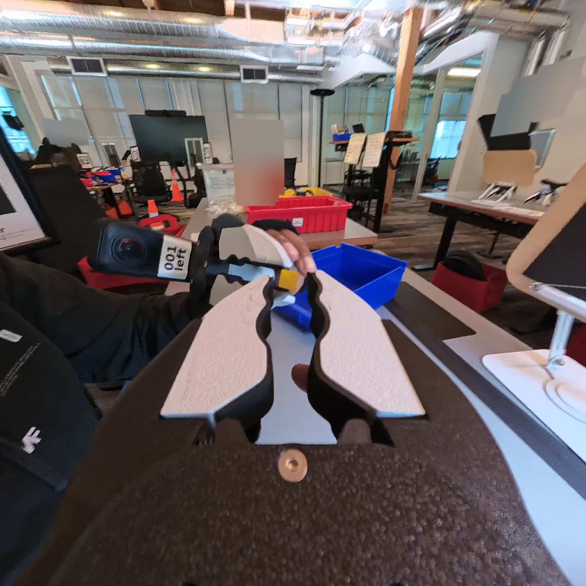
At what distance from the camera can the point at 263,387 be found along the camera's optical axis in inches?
2.77

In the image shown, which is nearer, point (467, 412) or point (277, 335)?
point (467, 412)

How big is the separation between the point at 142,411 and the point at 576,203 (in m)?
0.57

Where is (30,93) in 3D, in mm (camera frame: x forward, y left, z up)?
(4761, 5092, 3857)

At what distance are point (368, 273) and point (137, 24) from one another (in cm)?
595.8

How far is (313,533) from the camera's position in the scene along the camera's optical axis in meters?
0.04

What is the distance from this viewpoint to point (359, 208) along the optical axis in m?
4.12

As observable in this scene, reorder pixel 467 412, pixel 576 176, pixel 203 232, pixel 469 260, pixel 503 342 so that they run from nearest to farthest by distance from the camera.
pixel 467 412 → pixel 203 232 → pixel 576 176 → pixel 503 342 → pixel 469 260

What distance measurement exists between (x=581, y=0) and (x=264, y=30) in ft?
14.73

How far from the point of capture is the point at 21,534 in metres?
0.23

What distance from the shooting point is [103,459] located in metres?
0.05

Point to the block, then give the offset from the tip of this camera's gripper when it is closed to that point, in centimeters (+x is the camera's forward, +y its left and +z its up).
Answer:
(288, 279), offset (-0.2, 0.2, -0.1)

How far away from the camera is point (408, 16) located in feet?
11.21

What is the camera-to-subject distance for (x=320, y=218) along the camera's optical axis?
979mm

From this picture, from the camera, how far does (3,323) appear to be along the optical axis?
28.3 centimetres

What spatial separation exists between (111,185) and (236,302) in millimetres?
5080

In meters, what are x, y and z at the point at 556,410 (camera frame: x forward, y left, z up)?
(0.364, -0.390, -0.174)
